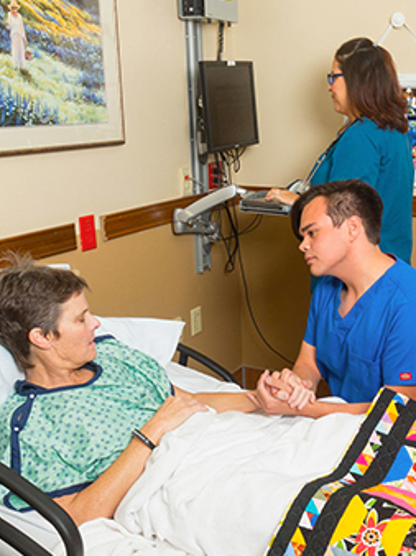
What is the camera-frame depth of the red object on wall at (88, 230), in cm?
234.0
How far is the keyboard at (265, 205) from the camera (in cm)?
250.0
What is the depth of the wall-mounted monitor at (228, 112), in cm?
268.8
